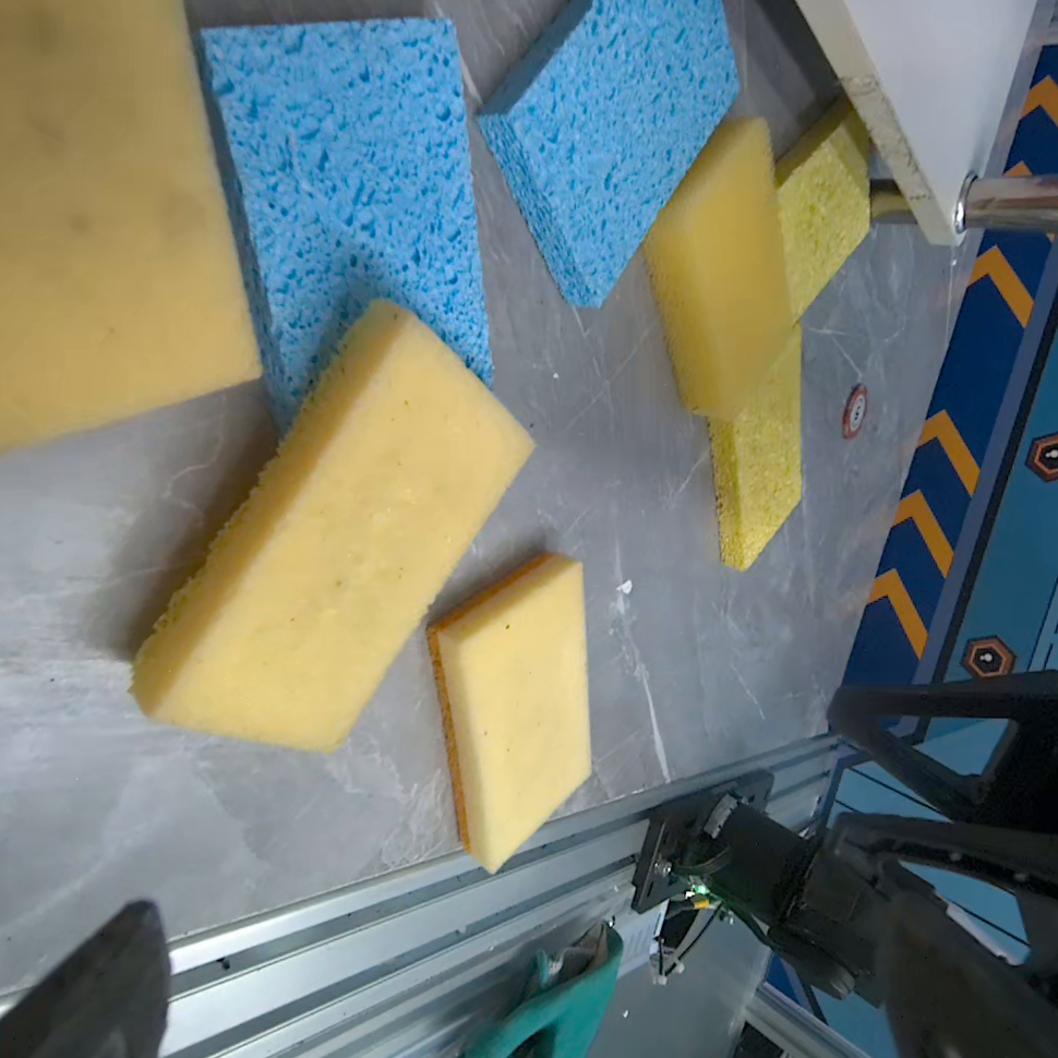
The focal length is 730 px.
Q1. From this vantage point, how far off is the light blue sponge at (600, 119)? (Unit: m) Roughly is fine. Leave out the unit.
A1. 0.25

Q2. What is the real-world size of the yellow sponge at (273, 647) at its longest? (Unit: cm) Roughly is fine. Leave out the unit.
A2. 11

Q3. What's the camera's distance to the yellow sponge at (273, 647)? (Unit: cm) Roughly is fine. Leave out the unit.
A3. 20

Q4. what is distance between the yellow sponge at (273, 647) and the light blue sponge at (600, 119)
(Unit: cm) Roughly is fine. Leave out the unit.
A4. 20

